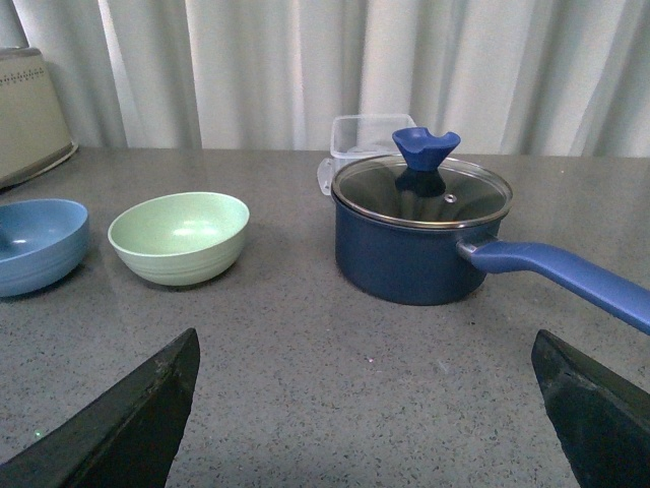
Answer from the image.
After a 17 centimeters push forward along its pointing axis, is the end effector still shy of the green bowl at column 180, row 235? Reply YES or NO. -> YES.
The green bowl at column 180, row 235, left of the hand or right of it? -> Going by the photo, left.
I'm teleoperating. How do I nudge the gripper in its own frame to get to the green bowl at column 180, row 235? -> Move the gripper 17.2 centimeters to the left, 14.4 centimeters down and 32.2 centimeters forward.
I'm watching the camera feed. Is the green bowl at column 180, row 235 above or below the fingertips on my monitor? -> The green bowl at column 180, row 235 appears above the fingertips in the camera image.
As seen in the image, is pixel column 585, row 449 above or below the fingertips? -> Pixel column 585, row 449 appears below the fingertips in the image.
